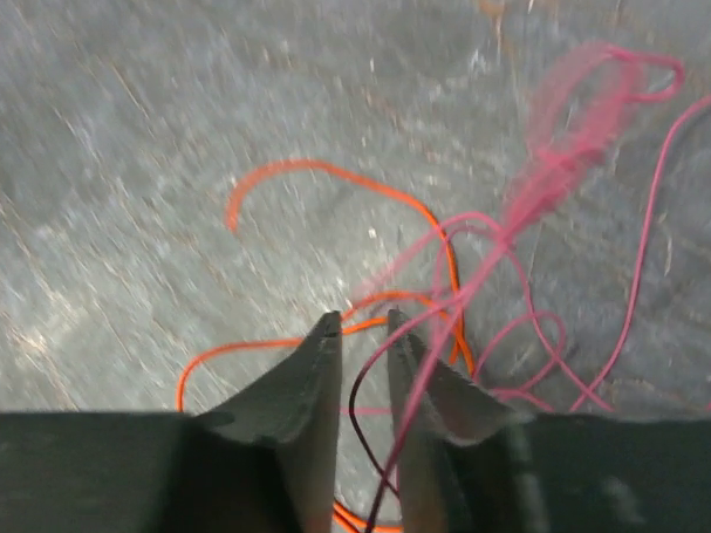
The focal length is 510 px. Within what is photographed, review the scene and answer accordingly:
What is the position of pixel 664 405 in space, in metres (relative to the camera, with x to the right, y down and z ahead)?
(0.088, 0.040, 0.141)

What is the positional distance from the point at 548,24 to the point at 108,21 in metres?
0.201

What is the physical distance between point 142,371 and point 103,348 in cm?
2.4

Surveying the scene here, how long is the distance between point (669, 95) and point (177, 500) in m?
0.171

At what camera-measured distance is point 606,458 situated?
0.032 m

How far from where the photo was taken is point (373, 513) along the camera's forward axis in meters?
0.166

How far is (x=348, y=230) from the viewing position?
0.184m

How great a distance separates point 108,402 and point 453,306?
15.4 centimetres

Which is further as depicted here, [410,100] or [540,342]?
[410,100]

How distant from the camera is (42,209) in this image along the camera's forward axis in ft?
0.806

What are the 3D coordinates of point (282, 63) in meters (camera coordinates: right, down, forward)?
(-0.029, -0.081, 0.202)

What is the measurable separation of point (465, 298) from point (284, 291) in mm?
68

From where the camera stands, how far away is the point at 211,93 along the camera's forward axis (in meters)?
0.214

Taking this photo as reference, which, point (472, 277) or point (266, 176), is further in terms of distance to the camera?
point (266, 176)

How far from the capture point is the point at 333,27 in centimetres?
19.5

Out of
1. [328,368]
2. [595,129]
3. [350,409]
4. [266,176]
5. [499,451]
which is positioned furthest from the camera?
[266,176]

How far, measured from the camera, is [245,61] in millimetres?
209

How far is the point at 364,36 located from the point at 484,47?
0.046m

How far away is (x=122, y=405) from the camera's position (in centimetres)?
21.5

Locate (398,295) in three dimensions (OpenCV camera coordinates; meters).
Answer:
(0.015, 0.010, 0.174)

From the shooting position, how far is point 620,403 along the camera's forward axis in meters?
0.146

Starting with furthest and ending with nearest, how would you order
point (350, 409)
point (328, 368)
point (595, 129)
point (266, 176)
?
1. point (266, 176)
2. point (350, 409)
3. point (595, 129)
4. point (328, 368)

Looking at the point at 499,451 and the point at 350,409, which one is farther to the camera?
the point at 350,409
